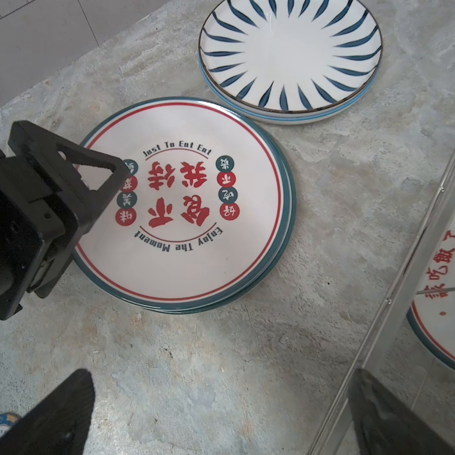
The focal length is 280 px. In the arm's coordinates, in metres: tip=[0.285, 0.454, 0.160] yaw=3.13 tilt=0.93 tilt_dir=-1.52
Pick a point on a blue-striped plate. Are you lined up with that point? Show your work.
Blue-striped plate: pixel (289, 45)
Where the gripper would land if lowered vertically: (224, 379)
Error right in the image: about 0.086 m
Error up in the image: about 0.329 m
Image right, in the arm's axes = (cos(yaw), sin(yaw)) = (cos(3.13), sin(3.13)) = (-1.000, 0.012)
Image up, in the arm's axes = (-sin(yaw), cos(yaw)) = (-0.012, -1.000)
Move = error right * image right + error up * image up = 0.086 * (-1.000, 0.012) + 0.329 * (-0.012, -1.000) = (-0.090, -0.328) m
New position = tip + move = (0.285, 0.454) + (-0.090, -0.328) = (0.195, 0.126) m
Length of the move = sqrt((-0.090)^2 + (-0.328)^2) = 0.340 m
Lined up (within 0.02 m)? 0.340 >= 0.02, so no
